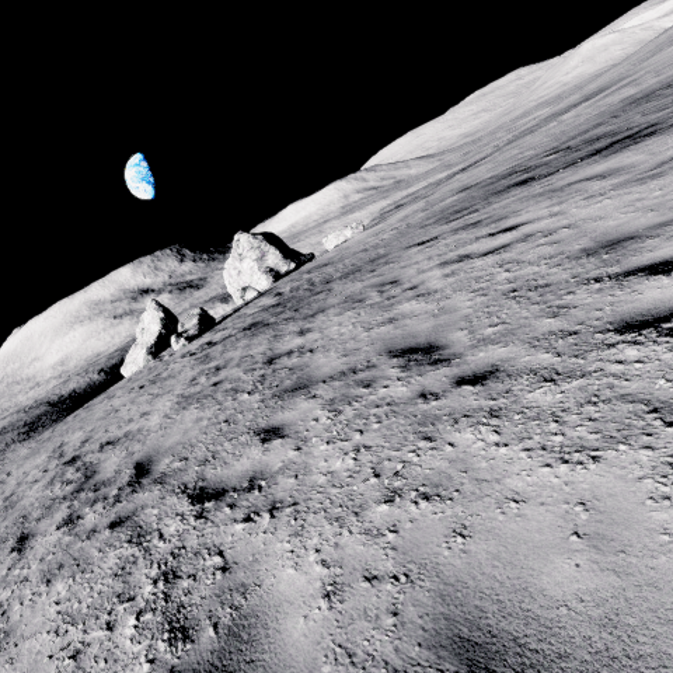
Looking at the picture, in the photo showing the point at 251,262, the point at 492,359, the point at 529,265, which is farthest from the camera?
the point at 251,262

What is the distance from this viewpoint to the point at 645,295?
4129 mm

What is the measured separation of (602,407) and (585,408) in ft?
0.31

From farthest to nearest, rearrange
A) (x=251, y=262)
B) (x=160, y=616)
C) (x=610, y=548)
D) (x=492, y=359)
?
1. (x=251, y=262)
2. (x=492, y=359)
3. (x=160, y=616)
4. (x=610, y=548)

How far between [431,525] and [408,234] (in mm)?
12790

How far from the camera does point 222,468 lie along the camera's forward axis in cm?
477

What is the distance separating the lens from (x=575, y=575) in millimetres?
2076

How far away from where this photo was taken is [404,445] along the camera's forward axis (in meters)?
3.63

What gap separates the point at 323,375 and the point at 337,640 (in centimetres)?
403

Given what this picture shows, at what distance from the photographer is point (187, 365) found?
13591 mm

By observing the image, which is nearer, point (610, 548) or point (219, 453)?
point (610, 548)

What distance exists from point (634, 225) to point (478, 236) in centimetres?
344

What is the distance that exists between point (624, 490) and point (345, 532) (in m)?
1.63

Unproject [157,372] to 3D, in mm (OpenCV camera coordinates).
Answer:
(-6965, 1416, 16770)

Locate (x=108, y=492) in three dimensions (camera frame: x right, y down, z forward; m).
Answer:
(-3.21, 2.20, 5.85)

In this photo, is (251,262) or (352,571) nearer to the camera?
(352,571)

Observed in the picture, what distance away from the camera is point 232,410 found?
21.6 feet

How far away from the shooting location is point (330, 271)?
17.1m

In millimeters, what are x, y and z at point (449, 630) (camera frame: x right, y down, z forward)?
(533, 1403, 2064)

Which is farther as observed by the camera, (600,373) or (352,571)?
(600,373)

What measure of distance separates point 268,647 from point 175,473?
3322 millimetres

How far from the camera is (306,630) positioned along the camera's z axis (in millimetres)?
2381

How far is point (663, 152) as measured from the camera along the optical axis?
8.05 metres
